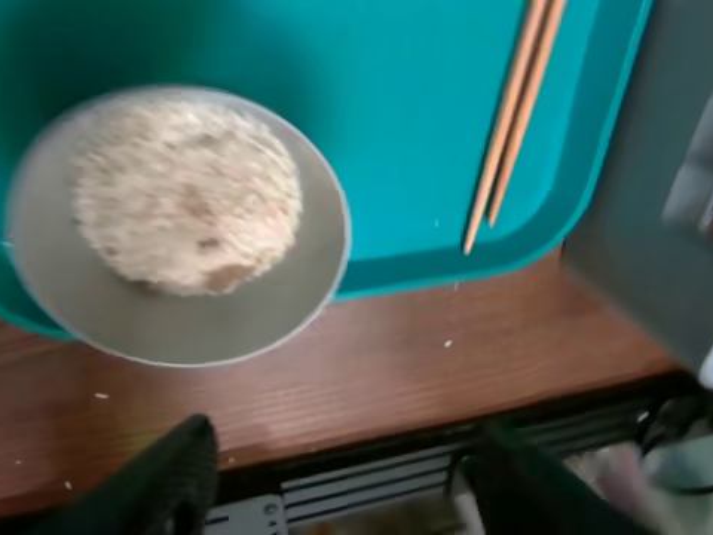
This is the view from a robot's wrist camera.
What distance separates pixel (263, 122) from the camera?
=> approximately 19.8 centimetres
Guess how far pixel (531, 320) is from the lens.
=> approximately 33.0 centimetres
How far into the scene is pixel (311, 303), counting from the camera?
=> approximately 21.4 centimetres
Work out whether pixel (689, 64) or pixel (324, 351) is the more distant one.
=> pixel (324, 351)
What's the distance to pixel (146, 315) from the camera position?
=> approximately 21.6 centimetres
